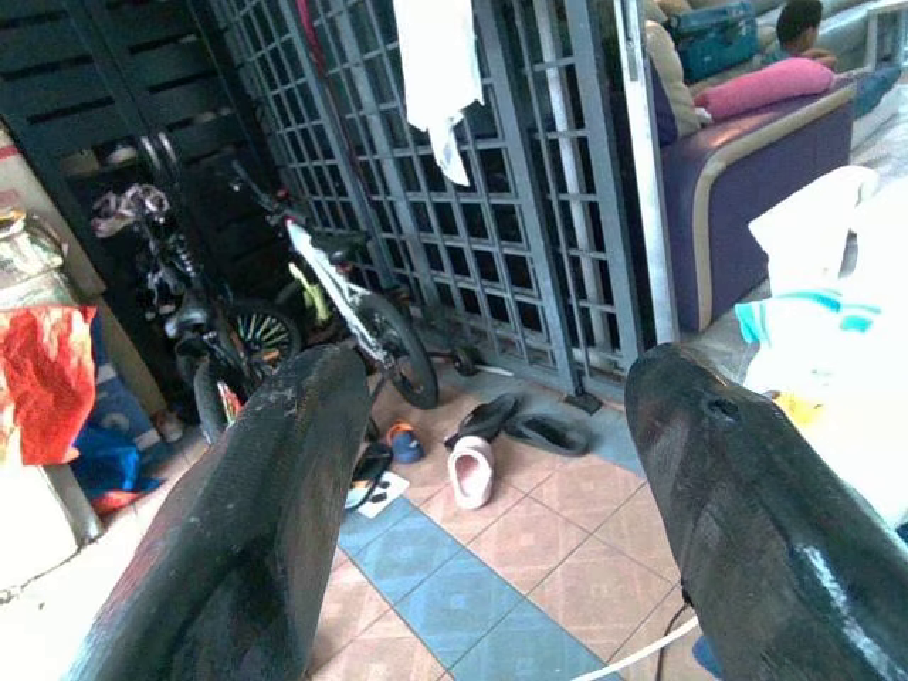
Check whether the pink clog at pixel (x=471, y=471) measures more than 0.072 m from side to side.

yes

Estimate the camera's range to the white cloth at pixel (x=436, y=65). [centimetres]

121.9 cm

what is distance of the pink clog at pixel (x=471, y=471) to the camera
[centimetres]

131.7 cm

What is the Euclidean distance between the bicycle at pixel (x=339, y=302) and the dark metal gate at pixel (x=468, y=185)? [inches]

22.5 in

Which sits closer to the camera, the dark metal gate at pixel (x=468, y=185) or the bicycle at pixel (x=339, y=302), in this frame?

the dark metal gate

